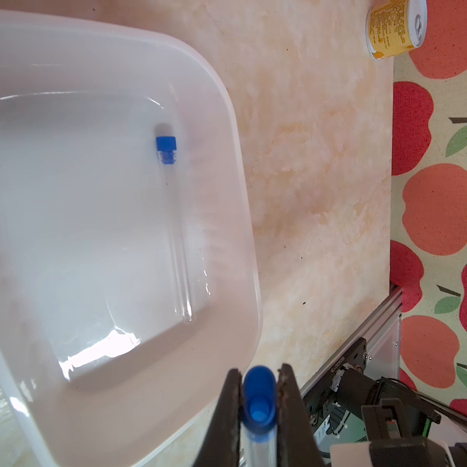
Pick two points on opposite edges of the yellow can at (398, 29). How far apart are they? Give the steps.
Physical size ~ 9.2 cm
Edge pixels: (366, 29), (425, 29)
Size in pixels = 425 - 366 = 59 px
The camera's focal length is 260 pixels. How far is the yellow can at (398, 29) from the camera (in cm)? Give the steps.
Distance = focal length * physical size / size in pixels = 260 * 9.2 / 59 = 40.5 cm
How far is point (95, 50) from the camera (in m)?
0.142
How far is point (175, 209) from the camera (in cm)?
23.6
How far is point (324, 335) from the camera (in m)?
0.442
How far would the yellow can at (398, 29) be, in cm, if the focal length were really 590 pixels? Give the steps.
Distance = focal length * physical size / size in pixels = 590 * 9.2 / 59 = 92.0 cm
